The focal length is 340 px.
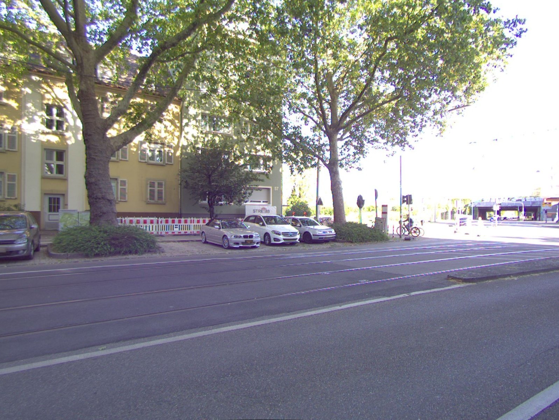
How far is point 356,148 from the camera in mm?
25887

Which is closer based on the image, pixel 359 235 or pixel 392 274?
pixel 392 274

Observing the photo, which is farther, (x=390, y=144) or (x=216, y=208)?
(x=216, y=208)

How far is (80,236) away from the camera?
12347 mm

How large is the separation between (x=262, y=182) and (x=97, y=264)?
2331 cm

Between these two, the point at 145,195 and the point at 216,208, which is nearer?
the point at 145,195

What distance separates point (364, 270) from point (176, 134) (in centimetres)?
2292

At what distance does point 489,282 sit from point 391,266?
2425 mm

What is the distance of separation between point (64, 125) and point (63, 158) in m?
2.17

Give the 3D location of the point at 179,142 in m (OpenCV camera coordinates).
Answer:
(-8.15, -5.29, 27.73)

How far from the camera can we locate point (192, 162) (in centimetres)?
2511

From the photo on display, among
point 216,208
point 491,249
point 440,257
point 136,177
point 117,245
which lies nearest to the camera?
point 440,257

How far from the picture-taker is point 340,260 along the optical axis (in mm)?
10426

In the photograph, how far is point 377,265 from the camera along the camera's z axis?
372 inches

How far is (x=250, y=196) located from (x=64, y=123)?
15.4 meters

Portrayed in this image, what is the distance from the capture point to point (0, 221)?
40.0 feet

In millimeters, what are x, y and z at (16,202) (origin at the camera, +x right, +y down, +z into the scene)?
(-16877, -435, 21425)

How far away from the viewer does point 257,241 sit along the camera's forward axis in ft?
53.1

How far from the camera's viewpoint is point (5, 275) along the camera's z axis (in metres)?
7.47

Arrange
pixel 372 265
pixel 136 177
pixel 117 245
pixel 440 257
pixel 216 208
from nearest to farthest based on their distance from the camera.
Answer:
pixel 372 265
pixel 440 257
pixel 117 245
pixel 136 177
pixel 216 208

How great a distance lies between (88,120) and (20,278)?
8.35 meters

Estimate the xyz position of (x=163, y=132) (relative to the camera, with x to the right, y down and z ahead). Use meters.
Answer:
(-9.25, -5.90, 27.05)

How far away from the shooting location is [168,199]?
2725cm
